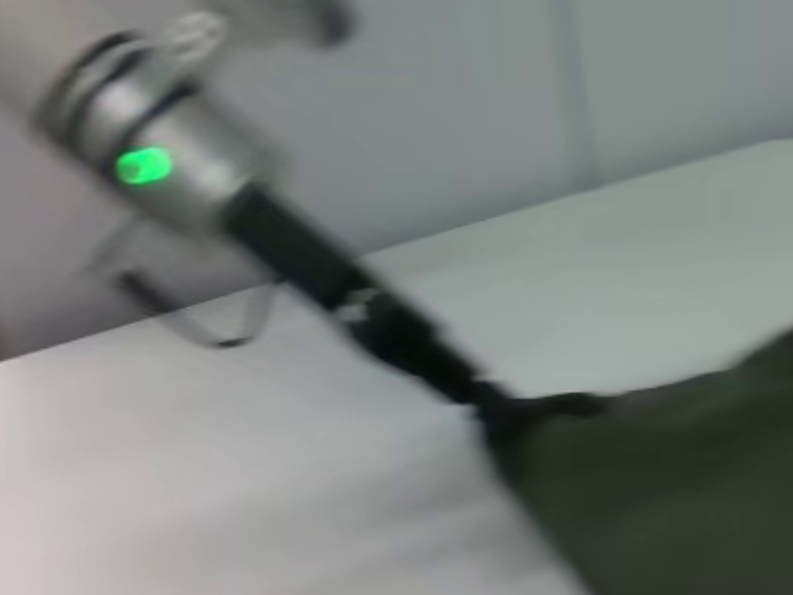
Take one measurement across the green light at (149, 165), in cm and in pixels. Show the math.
Physical span ≈ 2.3 cm
Edge pixels: (115, 165), (174, 165)
Span in pixels = 174 - 115 = 59 px
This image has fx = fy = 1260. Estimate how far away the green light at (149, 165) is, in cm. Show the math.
Depth = focal length · physical span / span in pixels = 1260 · 2.3 / 59 = 49.1 cm
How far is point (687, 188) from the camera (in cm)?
84.8
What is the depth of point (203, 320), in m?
0.782
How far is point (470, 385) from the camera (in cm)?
54.4
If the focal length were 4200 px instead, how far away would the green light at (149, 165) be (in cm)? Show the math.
Depth = focal length · physical span / span in pixels = 4200 · 2.3 / 59 = 163.7 cm
